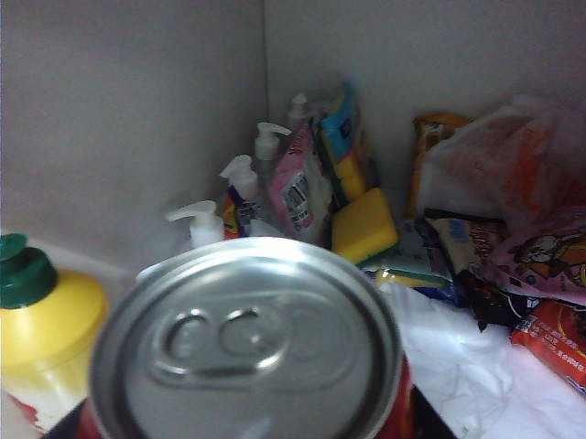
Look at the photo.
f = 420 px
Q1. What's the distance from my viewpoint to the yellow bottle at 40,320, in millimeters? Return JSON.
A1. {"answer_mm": 187}

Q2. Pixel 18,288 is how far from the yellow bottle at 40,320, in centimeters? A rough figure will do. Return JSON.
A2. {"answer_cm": 2}

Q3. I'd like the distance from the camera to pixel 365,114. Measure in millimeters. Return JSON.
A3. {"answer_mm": 561}

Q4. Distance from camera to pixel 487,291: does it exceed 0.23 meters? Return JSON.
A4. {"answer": true}

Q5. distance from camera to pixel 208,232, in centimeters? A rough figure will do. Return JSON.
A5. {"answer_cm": 36}

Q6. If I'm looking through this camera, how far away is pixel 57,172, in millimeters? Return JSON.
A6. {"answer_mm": 244}

